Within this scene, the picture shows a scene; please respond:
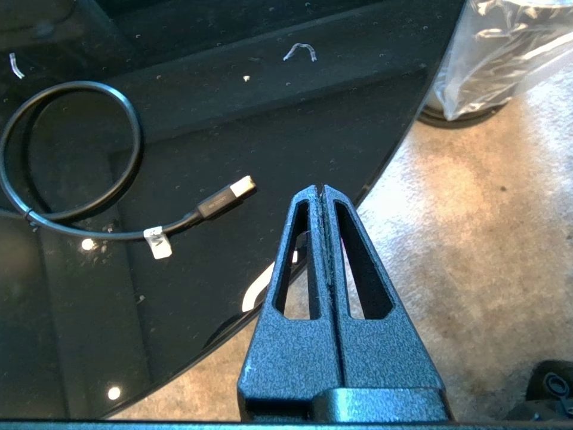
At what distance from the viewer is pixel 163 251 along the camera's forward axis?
0.245 meters

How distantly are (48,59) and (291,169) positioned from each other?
0.186 meters

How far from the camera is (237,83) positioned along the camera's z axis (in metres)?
0.255

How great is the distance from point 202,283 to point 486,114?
0.595 metres

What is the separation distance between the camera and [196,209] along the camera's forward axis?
0.241m

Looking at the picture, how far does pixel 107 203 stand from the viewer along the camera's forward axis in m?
0.253

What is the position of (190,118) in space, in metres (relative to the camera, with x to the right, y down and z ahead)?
(-0.063, -0.063, 0.255)

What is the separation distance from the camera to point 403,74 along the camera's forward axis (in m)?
0.246

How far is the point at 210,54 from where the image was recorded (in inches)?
10.20

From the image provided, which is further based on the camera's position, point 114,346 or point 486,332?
point 486,332

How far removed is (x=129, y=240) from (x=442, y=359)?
1.808ft

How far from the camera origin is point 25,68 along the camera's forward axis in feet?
0.887

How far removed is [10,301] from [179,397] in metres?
0.456

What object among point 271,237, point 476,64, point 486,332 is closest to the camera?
point 271,237

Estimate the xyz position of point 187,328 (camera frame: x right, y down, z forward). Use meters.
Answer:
(-0.062, 0.070, 0.240)

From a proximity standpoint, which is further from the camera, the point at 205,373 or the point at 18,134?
the point at 205,373

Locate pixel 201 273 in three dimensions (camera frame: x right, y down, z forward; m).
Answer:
(-0.053, 0.037, 0.243)

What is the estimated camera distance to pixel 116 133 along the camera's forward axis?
258 mm

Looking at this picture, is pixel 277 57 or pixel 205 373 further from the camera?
pixel 205 373

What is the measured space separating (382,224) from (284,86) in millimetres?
440

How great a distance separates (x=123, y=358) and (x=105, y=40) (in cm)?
21.1

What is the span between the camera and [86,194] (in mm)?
256

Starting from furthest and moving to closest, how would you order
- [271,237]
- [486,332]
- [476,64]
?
[486,332] → [476,64] → [271,237]
